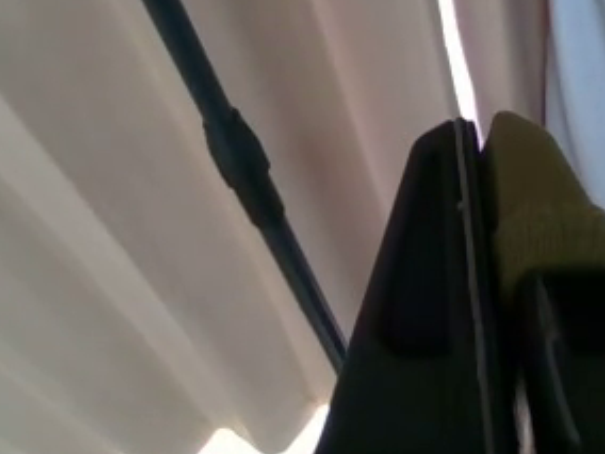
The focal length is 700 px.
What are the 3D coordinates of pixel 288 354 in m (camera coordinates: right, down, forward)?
(-0.019, 0.199, 1.141)

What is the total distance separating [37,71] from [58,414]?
2.318 feet

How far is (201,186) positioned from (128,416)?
1.837ft

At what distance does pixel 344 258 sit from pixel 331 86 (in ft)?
0.85

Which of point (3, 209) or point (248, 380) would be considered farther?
point (248, 380)

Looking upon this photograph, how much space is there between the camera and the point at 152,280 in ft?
2.88

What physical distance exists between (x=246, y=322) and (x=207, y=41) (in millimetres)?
498

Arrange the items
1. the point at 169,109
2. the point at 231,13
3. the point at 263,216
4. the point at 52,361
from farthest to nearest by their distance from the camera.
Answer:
the point at 52,361
the point at 169,109
the point at 231,13
the point at 263,216

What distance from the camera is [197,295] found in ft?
3.08

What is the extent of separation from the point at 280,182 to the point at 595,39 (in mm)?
365

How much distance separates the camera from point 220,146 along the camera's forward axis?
478 millimetres

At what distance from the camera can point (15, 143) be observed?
28.83 inches

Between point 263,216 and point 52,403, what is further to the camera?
point 52,403

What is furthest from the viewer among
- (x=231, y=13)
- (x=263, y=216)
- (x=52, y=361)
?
(x=52, y=361)

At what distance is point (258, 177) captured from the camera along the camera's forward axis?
1.665 ft

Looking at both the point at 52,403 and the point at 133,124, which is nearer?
the point at 133,124

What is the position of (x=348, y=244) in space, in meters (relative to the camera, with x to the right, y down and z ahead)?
(0.060, 0.021, 0.913)

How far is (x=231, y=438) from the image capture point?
1383mm

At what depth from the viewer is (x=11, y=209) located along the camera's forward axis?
2.889ft

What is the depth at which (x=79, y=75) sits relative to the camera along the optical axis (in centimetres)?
68.6

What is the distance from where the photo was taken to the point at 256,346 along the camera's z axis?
1076mm

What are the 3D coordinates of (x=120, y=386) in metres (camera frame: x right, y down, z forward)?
(-0.278, 0.247, 1.183)

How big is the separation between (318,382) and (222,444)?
0.957 ft
